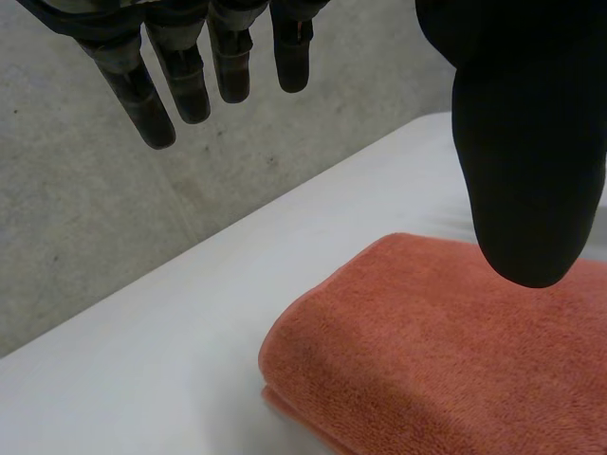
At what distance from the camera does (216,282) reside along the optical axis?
0.527m

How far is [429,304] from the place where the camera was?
10.45 inches

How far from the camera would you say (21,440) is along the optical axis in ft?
1.218

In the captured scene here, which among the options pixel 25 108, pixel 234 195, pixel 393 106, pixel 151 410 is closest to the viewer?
pixel 151 410

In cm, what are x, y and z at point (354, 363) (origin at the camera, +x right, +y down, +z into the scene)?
(3.1, 8.4, 23.3)

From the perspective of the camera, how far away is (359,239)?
47.6cm

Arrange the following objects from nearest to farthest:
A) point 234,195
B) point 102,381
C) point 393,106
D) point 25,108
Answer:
point 102,381 → point 25,108 → point 234,195 → point 393,106

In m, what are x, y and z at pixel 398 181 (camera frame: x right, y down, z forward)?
(0.152, -0.079, 0.598)

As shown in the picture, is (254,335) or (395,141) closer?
(254,335)

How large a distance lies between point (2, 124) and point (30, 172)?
2.90 inches

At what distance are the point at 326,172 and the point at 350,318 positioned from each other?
58.4 cm

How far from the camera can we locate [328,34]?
0.787 meters

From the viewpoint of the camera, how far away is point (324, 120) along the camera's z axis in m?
0.818

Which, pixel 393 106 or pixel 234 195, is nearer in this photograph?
pixel 234 195

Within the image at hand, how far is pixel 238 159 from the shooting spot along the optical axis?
73.3cm

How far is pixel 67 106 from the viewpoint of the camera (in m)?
0.576

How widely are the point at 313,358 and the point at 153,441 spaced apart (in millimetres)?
164

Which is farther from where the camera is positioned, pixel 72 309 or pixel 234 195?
pixel 234 195

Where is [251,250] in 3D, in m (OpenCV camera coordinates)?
(-0.081, 0.031, 0.576)

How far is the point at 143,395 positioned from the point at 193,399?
0.218ft

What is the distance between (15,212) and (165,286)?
25.3 cm

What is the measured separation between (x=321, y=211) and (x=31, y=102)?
469 millimetres

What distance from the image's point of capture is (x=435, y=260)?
0.308 m
